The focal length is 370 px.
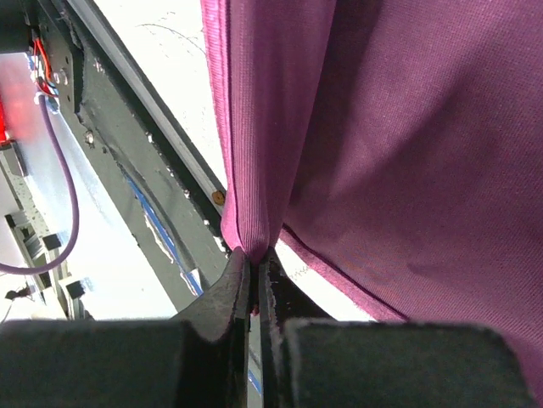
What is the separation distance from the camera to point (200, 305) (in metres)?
0.09

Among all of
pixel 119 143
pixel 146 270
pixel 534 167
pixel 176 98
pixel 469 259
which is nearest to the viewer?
pixel 534 167

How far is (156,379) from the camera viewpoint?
0.099 feet

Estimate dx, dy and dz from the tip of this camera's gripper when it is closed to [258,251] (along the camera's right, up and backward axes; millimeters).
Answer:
(2, 3, 17)

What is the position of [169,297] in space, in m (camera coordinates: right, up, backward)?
(-0.088, -0.080, -0.310)

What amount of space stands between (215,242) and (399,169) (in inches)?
5.31

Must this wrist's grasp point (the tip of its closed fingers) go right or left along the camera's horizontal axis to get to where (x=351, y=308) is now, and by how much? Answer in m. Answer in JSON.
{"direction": "right", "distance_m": 0.041}

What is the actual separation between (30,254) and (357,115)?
2.34m

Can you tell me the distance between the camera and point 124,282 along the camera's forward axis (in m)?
0.41

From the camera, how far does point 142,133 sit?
25.1 centimetres

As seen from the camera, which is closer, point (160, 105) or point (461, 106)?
point (461, 106)

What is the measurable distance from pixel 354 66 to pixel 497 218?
0.209ft

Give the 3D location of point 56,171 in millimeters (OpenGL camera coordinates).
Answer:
(-300, 45, -497)

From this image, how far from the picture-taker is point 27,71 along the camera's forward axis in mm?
435

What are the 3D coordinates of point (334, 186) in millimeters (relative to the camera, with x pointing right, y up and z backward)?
(24, 7, -144)

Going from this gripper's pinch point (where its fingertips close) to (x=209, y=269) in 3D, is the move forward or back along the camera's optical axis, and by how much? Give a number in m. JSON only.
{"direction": "forward", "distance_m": 0.096}

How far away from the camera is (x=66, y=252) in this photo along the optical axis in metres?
0.36

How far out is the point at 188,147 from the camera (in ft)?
0.71

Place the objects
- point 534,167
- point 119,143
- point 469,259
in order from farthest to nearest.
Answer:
1. point 119,143
2. point 469,259
3. point 534,167

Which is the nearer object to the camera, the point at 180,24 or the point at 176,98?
the point at 180,24

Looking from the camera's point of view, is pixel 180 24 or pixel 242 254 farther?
pixel 180 24

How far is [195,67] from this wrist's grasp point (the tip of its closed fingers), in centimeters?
10.0

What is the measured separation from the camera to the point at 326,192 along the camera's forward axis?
0.488 feet

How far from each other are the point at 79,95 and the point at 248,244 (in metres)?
0.27

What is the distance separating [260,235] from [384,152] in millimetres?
51

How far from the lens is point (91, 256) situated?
502 millimetres

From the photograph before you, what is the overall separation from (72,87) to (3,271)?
19.1cm
